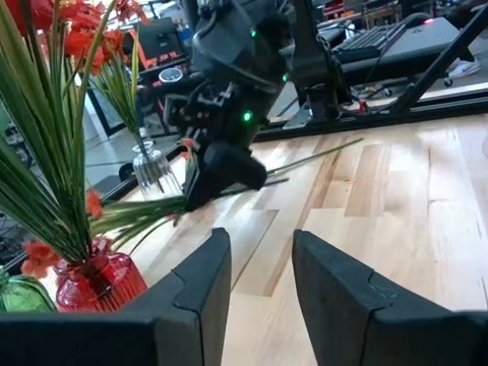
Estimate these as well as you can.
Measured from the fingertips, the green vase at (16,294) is 35 cm away.
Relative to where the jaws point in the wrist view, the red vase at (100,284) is 7 cm down.
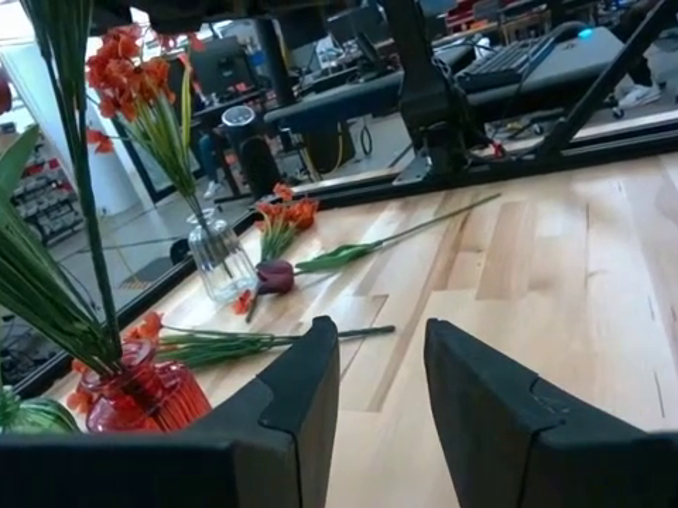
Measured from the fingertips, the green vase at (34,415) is 36 cm away.
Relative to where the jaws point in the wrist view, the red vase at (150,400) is 8 cm down.
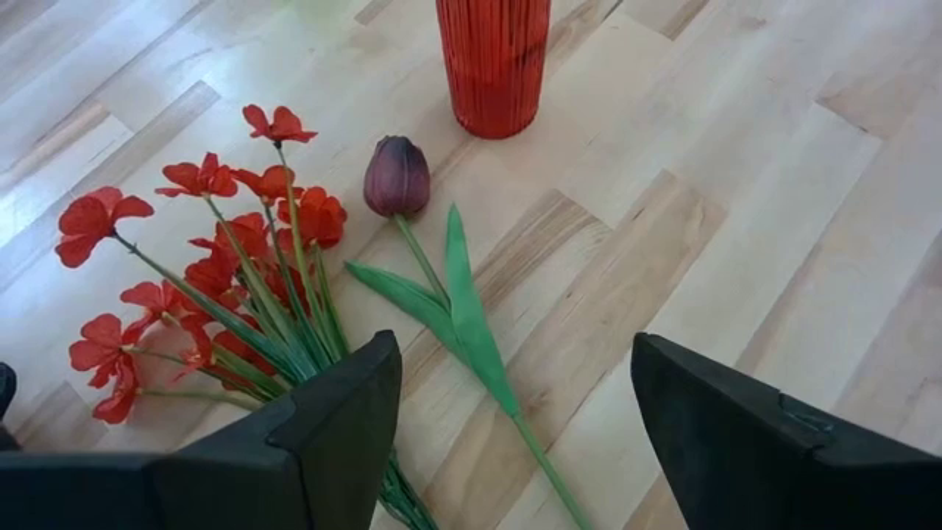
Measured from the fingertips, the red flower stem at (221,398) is 19 cm away.
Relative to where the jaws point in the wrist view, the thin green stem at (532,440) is 10 cm down.
